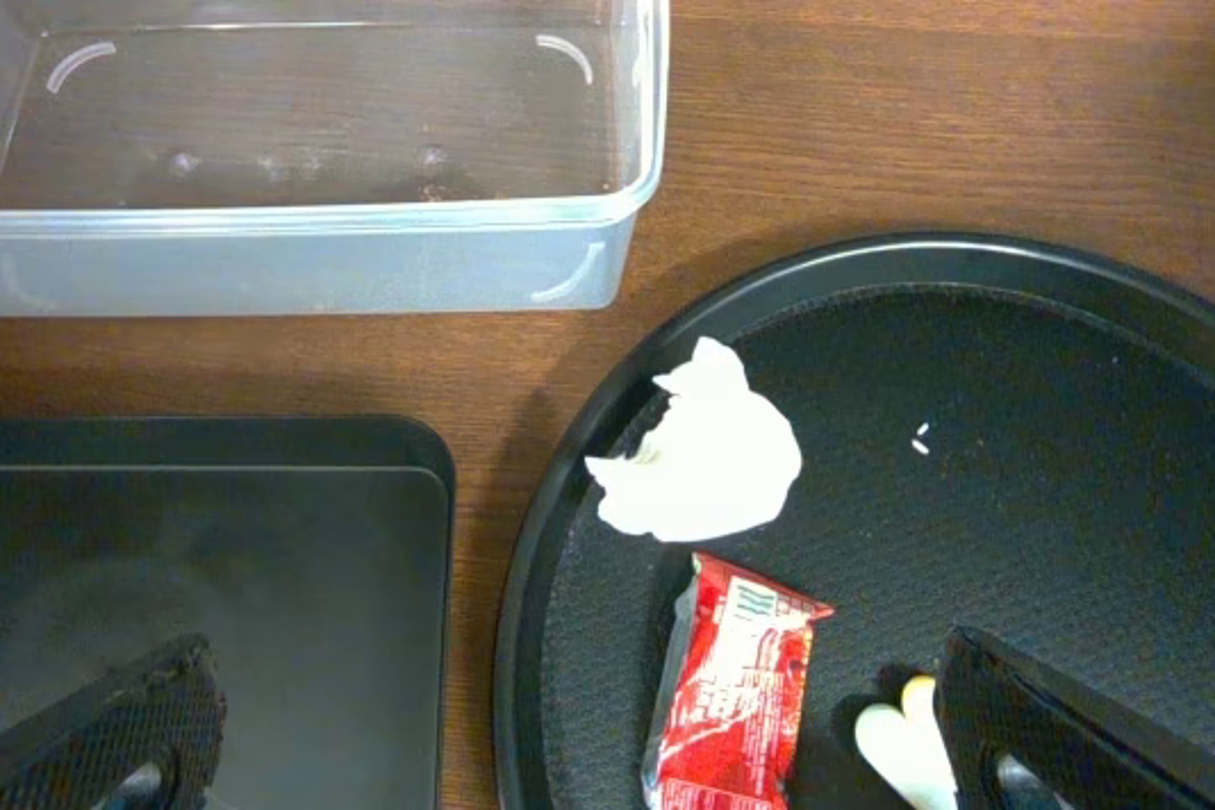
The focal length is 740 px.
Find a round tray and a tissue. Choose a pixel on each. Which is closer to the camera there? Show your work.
Round tray: at (1129, 458), depth ≈ 30.1 cm
Tissue: at (708, 444), depth ≈ 25.6 cm
Comparison: 25.6 < 30.1
Closer: tissue
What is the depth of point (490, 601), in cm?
28.8
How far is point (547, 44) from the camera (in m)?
0.374
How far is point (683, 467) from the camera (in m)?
0.256
